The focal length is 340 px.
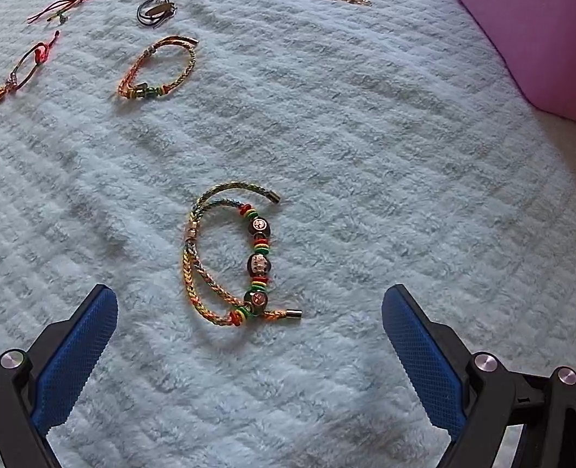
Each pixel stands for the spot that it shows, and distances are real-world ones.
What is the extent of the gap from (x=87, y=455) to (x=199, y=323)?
0.270 feet

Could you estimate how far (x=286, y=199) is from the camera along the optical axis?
15.3 cm

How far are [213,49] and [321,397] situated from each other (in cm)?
21.2

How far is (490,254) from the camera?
5.51 inches

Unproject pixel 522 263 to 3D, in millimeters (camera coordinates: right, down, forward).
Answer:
(118, 17, 137)

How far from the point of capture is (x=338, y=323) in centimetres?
13.0

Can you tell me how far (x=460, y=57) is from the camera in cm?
19.8

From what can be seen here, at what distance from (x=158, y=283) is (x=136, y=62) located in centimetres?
15.9

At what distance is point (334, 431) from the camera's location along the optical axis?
4.36 inches

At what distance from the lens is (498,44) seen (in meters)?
0.196

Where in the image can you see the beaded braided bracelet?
[235, 258]

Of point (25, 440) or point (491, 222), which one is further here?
point (491, 222)

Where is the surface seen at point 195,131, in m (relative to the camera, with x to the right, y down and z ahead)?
(-0.049, -0.055, 0.170)

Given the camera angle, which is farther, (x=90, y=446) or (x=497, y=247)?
(x=497, y=247)

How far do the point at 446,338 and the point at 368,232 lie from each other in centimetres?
6.8

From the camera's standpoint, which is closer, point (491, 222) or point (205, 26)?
point (491, 222)

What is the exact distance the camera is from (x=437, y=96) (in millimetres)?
178

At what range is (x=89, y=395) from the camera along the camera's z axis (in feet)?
0.374
